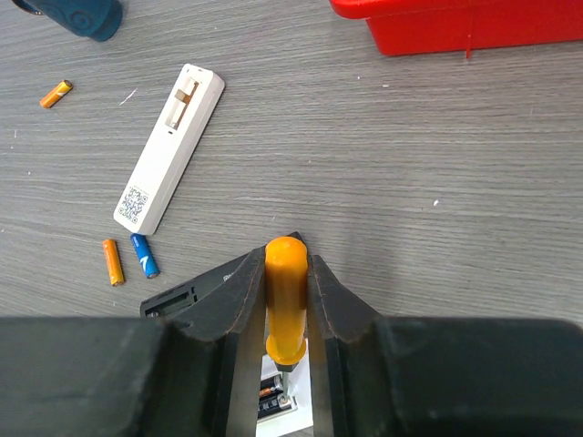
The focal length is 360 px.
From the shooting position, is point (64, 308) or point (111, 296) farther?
point (64, 308)

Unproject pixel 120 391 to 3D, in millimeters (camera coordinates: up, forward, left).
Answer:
(-15, 30, 14)

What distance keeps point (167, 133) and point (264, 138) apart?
0.084m

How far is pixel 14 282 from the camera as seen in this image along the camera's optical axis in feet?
1.239

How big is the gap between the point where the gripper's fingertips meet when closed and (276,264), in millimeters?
28

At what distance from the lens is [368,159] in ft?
0.802

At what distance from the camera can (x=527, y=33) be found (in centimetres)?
20.1

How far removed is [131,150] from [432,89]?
269 mm

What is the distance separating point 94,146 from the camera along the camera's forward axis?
36.4cm

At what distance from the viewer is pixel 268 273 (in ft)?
0.413

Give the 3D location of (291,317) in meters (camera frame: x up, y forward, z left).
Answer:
(-0.038, 0.137, 0.000)

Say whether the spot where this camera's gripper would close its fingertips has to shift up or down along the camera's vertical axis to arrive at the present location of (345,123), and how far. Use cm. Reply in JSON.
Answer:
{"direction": "up", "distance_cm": 8.6}

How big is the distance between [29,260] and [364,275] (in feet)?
1.167

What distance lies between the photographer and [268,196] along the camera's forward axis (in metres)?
0.271

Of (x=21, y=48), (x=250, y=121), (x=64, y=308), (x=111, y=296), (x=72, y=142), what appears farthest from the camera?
(x=21, y=48)

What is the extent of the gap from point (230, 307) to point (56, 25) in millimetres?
511

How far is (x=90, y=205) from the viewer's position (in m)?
0.350

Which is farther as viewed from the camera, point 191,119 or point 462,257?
point 191,119

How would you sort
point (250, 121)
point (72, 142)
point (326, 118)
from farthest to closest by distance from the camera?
point (72, 142) > point (250, 121) > point (326, 118)

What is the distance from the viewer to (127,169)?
1.109ft

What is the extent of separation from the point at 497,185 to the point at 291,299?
0.505 ft

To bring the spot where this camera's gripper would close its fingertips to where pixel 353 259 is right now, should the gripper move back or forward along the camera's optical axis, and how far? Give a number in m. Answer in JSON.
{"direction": "forward", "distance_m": 0.087}

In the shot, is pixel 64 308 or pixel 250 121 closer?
pixel 250 121

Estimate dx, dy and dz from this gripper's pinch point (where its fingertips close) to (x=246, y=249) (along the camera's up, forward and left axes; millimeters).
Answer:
(-6, 121, 32)

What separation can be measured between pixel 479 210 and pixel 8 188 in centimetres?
48.9

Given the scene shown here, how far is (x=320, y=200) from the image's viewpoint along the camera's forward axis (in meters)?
0.254

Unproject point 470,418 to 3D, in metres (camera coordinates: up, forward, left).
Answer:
(-0.016, 0.028, -0.014)
